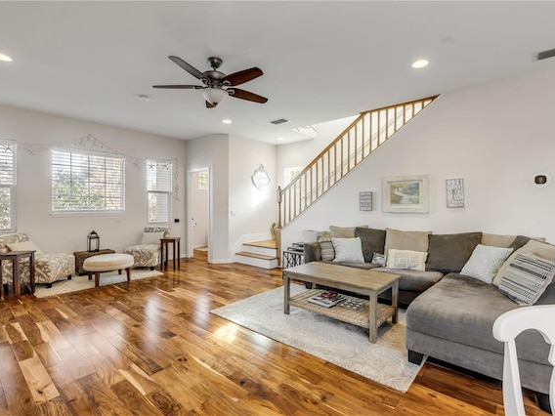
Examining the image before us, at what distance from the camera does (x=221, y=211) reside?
6439 mm

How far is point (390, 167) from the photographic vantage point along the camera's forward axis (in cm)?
459

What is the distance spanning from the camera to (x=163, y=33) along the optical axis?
8.74ft

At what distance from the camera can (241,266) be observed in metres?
6.22

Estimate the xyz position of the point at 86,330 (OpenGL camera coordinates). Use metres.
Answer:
(-2.03, -1.30, -3.04)

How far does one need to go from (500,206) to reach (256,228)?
4.99 m

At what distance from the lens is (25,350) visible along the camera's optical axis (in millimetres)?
2646

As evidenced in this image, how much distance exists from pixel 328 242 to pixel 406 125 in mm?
2222

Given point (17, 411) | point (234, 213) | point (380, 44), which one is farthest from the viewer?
point (234, 213)

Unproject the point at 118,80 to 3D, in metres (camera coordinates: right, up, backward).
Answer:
(-2.03, 1.63, -3.65)

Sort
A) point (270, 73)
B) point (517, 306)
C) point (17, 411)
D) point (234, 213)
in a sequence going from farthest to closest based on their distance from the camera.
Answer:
point (234, 213) > point (270, 73) > point (517, 306) > point (17, 411)

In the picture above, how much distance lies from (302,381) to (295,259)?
337 centimetres

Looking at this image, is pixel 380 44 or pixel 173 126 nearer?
pixel 380 44

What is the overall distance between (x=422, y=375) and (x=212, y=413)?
1618 mm

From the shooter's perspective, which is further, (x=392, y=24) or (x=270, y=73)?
(x=270, y=73)

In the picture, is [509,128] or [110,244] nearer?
[509,128]

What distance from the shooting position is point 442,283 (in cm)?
299

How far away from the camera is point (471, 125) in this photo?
388 cm

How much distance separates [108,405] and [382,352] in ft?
7.13

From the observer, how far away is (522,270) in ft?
8.06

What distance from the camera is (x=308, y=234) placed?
5.11 meters

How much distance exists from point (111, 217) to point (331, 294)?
4.87 m

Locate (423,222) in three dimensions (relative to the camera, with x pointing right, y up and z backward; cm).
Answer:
(223, -22, -427)
